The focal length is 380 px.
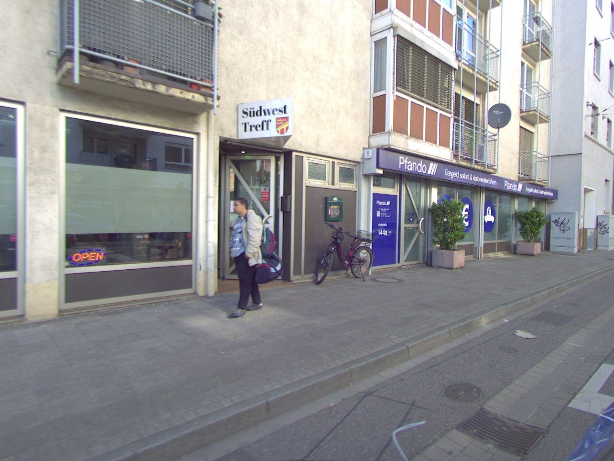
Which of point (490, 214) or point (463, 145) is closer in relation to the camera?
point (463, 145)

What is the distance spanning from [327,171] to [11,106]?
216 inches

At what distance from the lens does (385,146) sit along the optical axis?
28.8 feet

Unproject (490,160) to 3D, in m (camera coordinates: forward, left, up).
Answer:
(12.39, -5.97, 2.20)

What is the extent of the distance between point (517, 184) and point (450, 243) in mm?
5886

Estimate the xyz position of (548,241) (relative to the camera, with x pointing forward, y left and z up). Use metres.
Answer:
(18.72, -11.85, -0.49)

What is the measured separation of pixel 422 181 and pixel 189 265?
7301mm

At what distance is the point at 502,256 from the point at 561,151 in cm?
811

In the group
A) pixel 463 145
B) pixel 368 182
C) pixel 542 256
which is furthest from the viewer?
pixel 542 256

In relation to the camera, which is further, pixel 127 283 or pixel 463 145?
pixel 463 145

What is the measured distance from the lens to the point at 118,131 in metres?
6.06

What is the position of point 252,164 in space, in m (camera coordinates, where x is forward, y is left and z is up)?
(8.93, 1.29, 1.49)

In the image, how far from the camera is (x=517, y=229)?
52.6 ft

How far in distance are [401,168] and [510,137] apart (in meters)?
8.57

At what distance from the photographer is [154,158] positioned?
7830 mm

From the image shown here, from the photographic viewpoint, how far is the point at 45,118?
4740 millimetres

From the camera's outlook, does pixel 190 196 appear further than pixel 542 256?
No

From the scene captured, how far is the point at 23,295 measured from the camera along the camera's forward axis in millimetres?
4725

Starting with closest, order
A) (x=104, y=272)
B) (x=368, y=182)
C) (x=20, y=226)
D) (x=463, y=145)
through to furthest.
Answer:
1. (x=20, y=226)
2. (x=104, y=272)
3. (x=368, y=182)
4. (x=463, y=145)

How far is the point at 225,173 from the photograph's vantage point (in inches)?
305

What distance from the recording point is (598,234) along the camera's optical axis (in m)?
19.9

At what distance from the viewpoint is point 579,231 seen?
57.6 feet

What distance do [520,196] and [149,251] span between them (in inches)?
598
